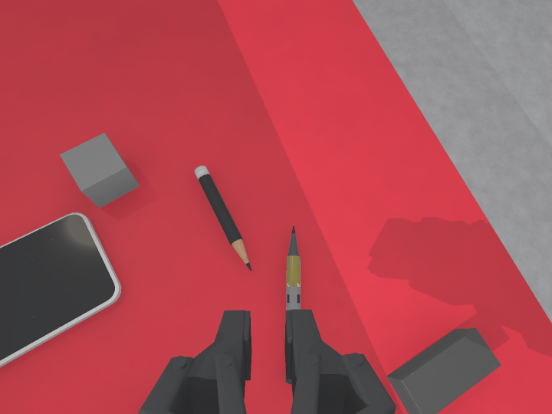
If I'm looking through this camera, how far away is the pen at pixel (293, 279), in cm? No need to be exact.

24

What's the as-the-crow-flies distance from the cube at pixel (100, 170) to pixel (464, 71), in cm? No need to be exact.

173

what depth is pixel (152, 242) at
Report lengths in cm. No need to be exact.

25

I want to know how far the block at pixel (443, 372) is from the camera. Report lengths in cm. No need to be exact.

22

